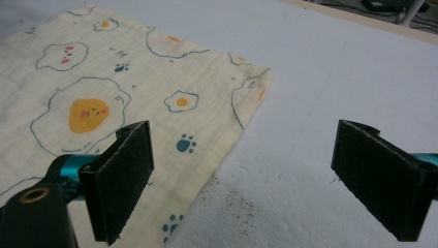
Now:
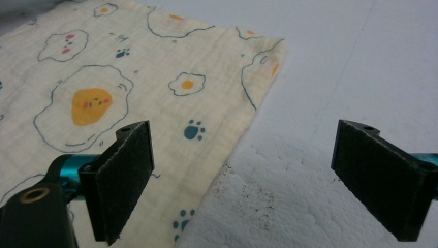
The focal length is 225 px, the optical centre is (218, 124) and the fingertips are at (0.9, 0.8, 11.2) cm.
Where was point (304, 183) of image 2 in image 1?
[280, 195]
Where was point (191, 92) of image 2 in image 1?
[185, 109]
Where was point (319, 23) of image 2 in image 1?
[301, 55]
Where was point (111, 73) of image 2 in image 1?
[109, 86]
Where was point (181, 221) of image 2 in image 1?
[170, 225]
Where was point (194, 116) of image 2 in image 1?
[187, 131]
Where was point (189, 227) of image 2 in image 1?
[177, 231]
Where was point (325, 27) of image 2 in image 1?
[306, 59]
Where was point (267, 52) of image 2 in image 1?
[255, 78]
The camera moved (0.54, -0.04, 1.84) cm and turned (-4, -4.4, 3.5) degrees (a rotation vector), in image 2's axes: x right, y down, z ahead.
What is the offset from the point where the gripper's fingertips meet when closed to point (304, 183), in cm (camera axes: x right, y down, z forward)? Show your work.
Match in image 1: (280, 195)
Lens distortion: small
Corrected for the turn = (280, 195) rotated by (4, 4.4, -3.5) degrees = (301, 175)
Parallax in y = 175 − 183 = -8 px, too small to triangulate
Depth by eye ≈ 12.8 cm
Right of the camera = (x − centre x) × depth / focal length = (304 − 218) × 12.8 / 225 = 4.9 cm
Down from the camera = (y − centre y) × depth / focal length = (183 − 124) × 12.8 / 225 = 3.4 cm
From the fingertips = (right, down, depth) − fingertips = (4.9, 3.4, 12.8) − (0.9, 0.8, 11.2) = (4.0, 2.6, 1.6) cm
Between the fingers? no
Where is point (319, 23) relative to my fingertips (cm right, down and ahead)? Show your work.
Match in image 1: (301, 55)
Lens distortion: small
Corrected for the turn = (301, 55) rotated by (4, 4.4, -3.5) degrees = (319, 29)
Parallax in y = 29 − 23 = 6 px, too small to triangulate
Depth by eye ≈ 21.3 cm
Right of the camera ≈ 9.7 cm
Down from the camera ≈ -9.7 cm
From the fingertips = (right, down, depth) − fingertips = (9.7, -9.7, 21.3) − (0.9, 0.8, 11.2) = (8.8, -10.5, 10.1) cm
Between the fingers? no
